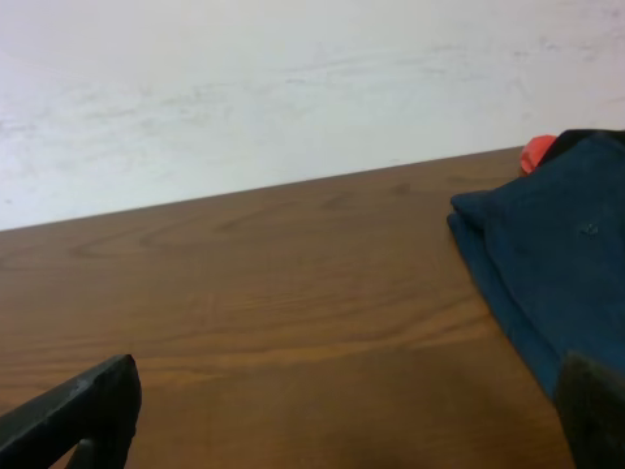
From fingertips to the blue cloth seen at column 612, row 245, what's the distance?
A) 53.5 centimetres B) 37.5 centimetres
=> B)
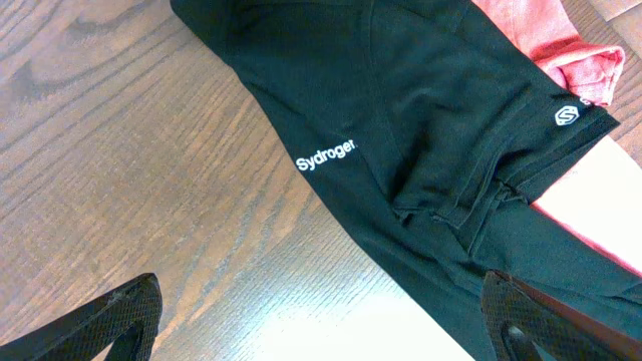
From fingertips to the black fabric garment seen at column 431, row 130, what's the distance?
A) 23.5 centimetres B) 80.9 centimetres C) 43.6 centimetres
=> A)
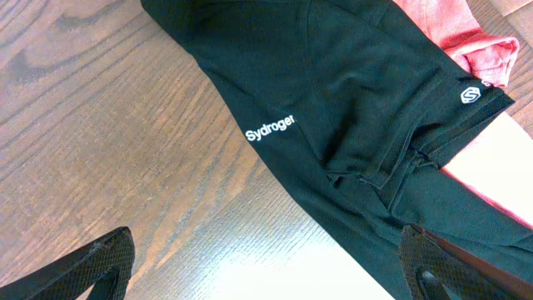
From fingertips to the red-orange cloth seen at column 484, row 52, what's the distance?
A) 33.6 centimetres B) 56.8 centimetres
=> A)
